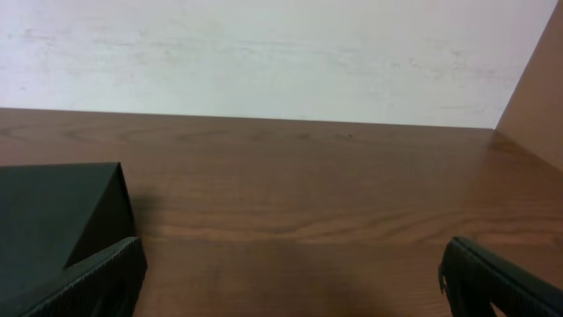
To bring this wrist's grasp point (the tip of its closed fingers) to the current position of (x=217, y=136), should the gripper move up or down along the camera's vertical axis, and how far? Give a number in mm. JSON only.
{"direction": "up", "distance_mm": 73}

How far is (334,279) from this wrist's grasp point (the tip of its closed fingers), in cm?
21.9

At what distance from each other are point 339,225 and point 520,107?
539 millimetres

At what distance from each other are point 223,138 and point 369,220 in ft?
0.976

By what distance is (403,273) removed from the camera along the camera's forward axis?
0.980 feet

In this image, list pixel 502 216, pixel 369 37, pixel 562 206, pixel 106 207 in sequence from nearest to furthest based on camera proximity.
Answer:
pixel 106 207, pixel 502 216, pixel 562 206, pixel 369 37

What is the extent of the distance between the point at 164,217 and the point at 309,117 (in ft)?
1.261

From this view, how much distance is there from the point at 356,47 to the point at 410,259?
0.406 metres

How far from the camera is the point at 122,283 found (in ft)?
0.264

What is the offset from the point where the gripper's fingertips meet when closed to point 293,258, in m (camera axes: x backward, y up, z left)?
(-0.211, -0.074, -0.016)

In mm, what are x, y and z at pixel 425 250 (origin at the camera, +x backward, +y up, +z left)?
(-329, -108, -170)

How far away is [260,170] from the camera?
44.9cm

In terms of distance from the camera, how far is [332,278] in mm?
288

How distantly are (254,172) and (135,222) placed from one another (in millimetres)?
179

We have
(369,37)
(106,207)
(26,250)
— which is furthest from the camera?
(369,37)

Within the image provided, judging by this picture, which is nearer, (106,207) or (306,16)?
(106,207)

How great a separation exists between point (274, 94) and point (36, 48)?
0.456m

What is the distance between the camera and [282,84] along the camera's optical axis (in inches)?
23.12

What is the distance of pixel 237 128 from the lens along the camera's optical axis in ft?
1.878

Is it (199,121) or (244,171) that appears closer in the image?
(244,171)

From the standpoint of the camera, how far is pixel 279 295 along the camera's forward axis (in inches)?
10.57

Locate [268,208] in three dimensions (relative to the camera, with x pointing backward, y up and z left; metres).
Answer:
(-0.374, -0.067, 0.013)

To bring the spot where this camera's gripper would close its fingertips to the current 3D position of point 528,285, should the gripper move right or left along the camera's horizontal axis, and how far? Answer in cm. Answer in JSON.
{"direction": "right", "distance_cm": 5.6}

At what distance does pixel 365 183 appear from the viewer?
1.432 ft

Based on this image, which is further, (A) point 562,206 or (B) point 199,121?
(B) point 199,121

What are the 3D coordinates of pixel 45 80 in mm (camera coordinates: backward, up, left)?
(-560, 152, 463)

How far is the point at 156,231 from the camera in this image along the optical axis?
32.6cm
